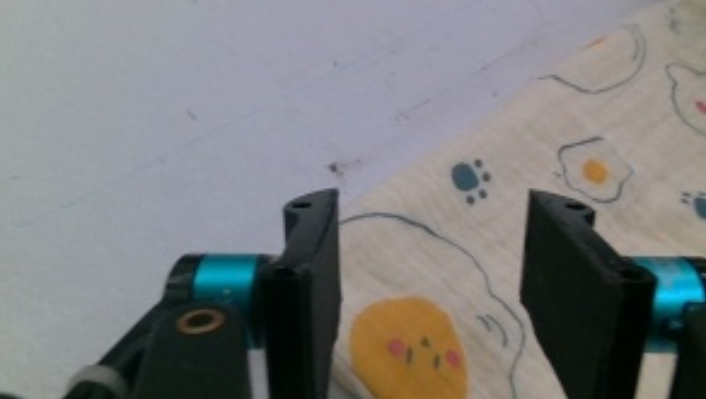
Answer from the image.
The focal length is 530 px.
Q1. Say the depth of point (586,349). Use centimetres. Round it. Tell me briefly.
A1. Roughly 8 cm.

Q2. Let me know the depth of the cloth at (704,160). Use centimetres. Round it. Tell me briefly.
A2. Somewhere near 22 cm.

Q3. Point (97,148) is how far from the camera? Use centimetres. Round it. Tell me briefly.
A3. Roughly 18 cm from the viewpoint.

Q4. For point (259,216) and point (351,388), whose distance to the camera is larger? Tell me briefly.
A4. Point (259,216) is the more distant one.

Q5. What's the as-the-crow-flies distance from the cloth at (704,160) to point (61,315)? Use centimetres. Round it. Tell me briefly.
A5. Somewhere around 25 cm.

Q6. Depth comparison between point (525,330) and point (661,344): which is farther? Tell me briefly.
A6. Point (525,330) is the farther one.

